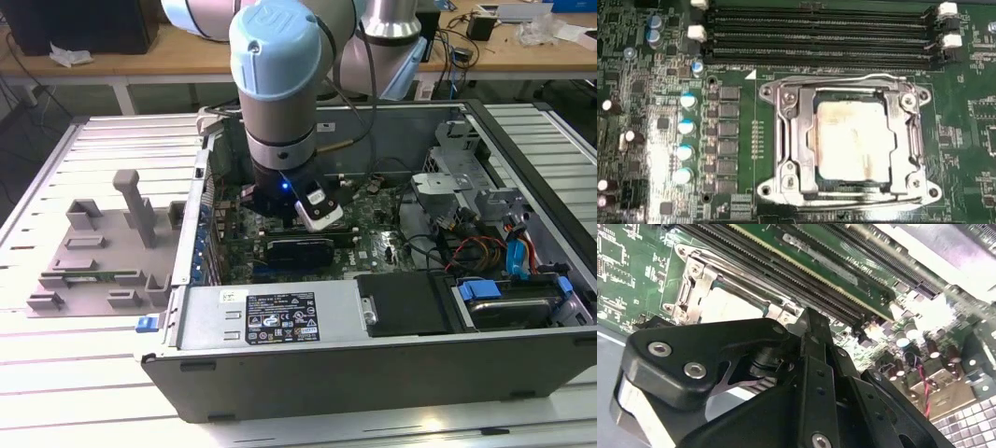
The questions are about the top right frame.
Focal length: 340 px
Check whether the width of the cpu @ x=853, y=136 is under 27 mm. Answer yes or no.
no

